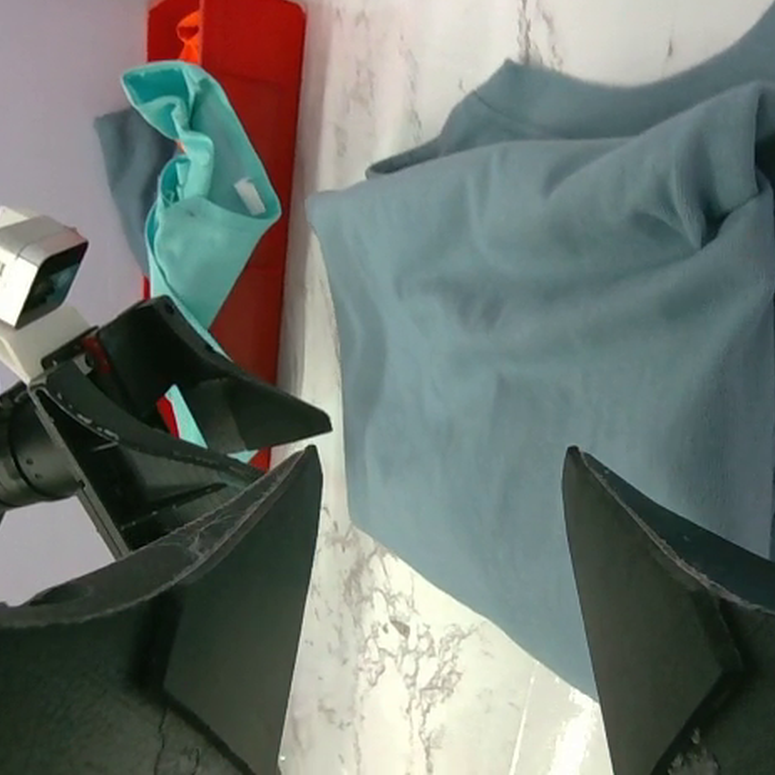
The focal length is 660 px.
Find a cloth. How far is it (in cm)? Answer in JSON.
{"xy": [215, 206], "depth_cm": 46.6}
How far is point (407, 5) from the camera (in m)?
0.36
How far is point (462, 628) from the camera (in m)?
0.33
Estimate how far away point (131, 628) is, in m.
0.06
